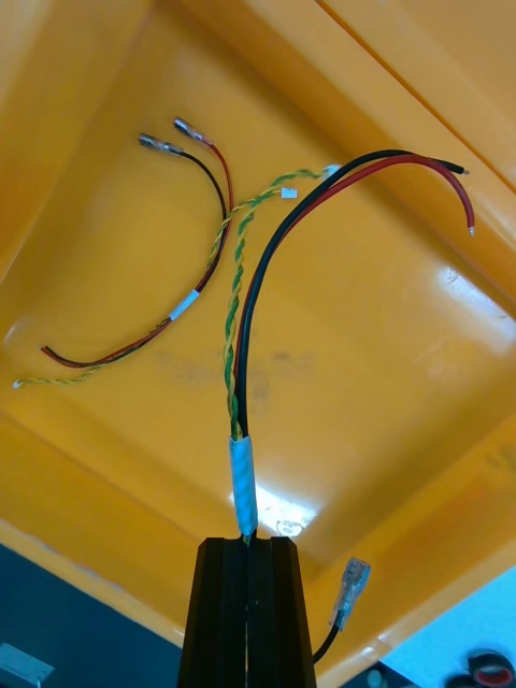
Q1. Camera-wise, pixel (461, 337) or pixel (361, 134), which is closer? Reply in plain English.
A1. Pixel (361, 134), it seems.

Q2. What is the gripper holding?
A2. A bundle of wires

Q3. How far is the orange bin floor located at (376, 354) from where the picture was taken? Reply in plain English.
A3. Estimated at 25.6 cm.

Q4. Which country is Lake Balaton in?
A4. Hungary

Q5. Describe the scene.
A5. A black two-fingered gripper reaches over a yellow-orange plastic bin and holds a wire bundle with red, black and twisted green-yellow wires. Another, thinner wire bundle lies in the bin to the left. A dark area and a bright blue patch are visible beyond the bin's edge.

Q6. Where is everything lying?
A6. In a yellow-orange plastic bin

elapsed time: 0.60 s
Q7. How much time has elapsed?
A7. 0.60 s have elapsed.

